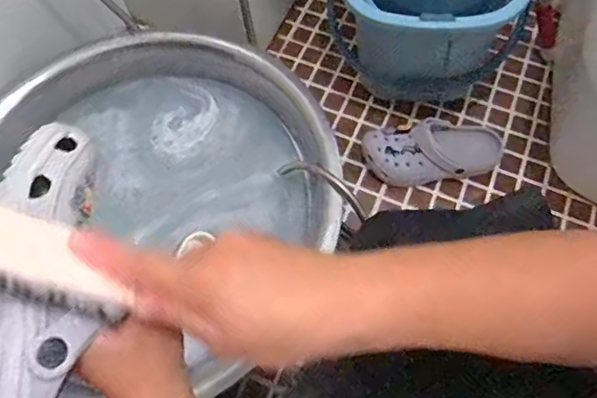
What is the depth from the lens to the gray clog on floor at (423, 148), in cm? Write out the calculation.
Edge pixels: (365, 163), (503, 139)
Physical span across the line of sight ≈ 24.8 cm
Span in the image = √((503 - 365)² + (163 - 139)²) = 140 px
Focal length ≈ 510 px
Depth = focal length × physical span / span in the image = 510 × 24.8 / 140 = 90.3 cm
